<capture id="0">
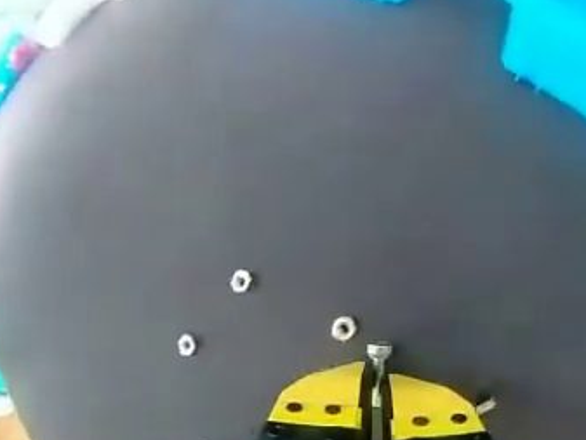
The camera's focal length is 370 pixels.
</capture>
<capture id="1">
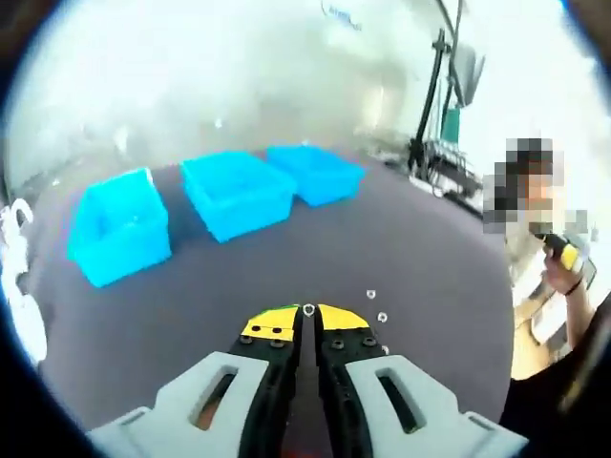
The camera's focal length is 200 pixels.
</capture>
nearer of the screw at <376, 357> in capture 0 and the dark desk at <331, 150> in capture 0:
screw
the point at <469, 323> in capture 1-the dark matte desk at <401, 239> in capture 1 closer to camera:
point at <469, 323> in capture 1
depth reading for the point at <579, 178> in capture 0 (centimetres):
10.8
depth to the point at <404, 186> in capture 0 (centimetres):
13.2
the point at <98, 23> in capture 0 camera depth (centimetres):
23.7
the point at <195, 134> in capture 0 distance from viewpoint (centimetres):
17.0
